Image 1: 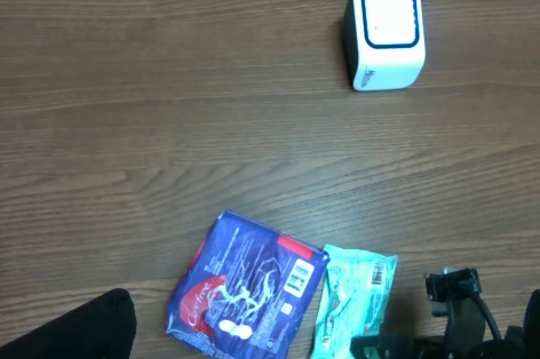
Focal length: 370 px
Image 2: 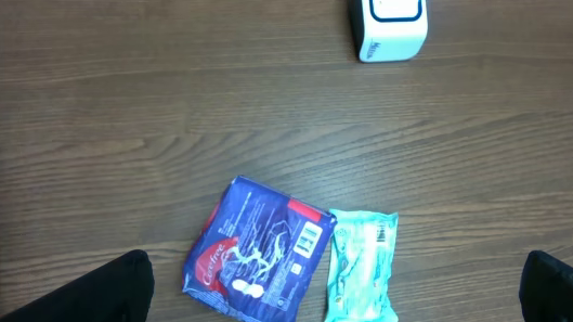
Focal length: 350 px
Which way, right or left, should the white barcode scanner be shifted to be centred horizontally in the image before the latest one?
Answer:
left
